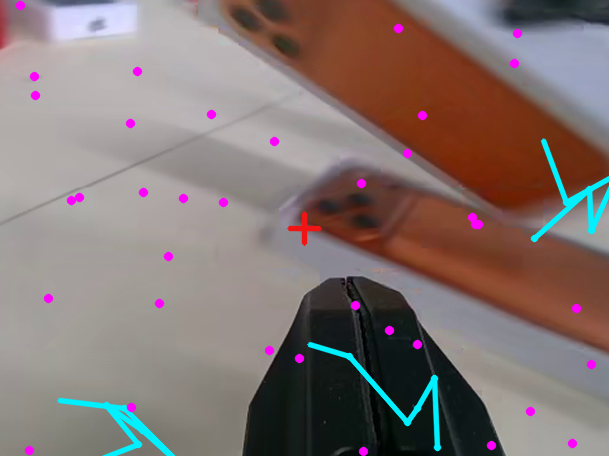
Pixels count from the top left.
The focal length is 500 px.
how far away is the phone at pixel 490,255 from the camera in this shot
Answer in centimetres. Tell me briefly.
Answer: That's 24.0 centimetres.
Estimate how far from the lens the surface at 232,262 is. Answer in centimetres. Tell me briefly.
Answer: It's roughly 23.9 centimetres from the lens.
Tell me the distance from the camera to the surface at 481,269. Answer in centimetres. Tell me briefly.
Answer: About 22.9 centimetres.
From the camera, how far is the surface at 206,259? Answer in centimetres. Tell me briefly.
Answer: Estimated at 23.6 centimetres.
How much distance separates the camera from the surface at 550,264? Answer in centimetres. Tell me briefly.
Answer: It's 24.4 centimetres away.
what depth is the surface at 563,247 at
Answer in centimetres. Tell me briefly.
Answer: Estimated at 25.9 centimetres.
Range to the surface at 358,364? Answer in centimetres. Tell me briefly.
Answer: Roughly 6.6 centimetres.
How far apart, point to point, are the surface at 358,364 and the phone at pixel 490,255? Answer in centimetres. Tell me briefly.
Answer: It's about 19.3 centimetres.
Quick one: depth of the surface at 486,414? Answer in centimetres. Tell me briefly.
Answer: 6.3 centimetres.
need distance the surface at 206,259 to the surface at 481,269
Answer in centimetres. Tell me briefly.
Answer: I'd say 12.8 centimetres.
